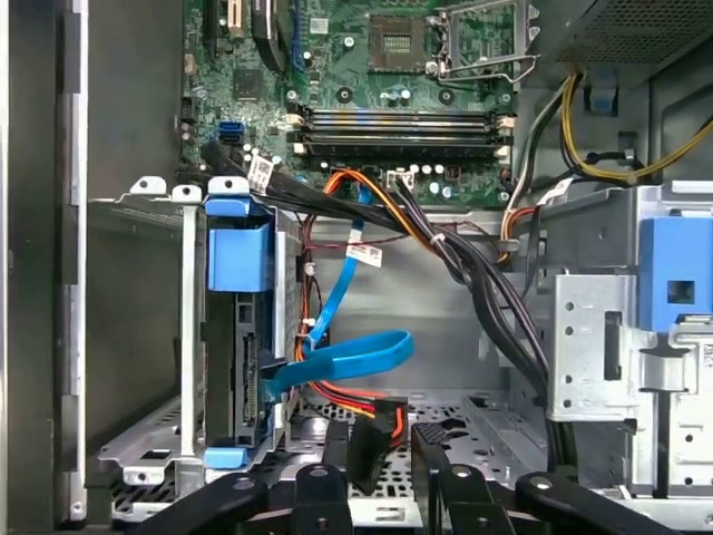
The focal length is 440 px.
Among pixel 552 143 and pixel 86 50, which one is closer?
pixel 86 50

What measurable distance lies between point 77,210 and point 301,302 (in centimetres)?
12.6

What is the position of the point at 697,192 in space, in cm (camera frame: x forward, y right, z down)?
(17.4, 13.7, -3.2)

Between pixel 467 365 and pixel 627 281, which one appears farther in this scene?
pixel 467 365

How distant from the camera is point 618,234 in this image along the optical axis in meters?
0.19

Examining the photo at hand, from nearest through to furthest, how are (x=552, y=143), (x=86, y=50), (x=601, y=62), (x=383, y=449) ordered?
(x=383, y=449) < (x=86, y=50) < (x=601, y=62) < (x=552, y=143)

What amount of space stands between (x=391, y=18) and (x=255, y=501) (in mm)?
328

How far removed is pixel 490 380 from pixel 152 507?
25.0 centimetres

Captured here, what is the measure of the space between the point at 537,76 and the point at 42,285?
12.90 inches

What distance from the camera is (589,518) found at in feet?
0.32

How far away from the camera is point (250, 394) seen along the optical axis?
192 mm

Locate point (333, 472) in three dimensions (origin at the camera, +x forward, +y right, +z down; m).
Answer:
(0.110, -0.005, 0.050)

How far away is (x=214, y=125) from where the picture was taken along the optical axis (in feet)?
1.06

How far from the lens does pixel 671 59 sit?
0.29m

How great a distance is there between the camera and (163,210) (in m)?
0.21

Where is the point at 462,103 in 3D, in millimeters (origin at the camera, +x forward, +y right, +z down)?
(323, 80, -124)

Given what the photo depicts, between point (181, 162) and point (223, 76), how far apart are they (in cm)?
7.1

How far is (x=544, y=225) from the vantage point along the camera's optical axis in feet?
0.86

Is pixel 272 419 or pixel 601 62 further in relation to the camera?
pixel 601 62

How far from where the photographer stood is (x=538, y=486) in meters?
0.11

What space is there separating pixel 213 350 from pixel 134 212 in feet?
0.32

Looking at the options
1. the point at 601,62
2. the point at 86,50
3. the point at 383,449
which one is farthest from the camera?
the point at 601,62

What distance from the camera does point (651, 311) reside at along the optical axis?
0.17m
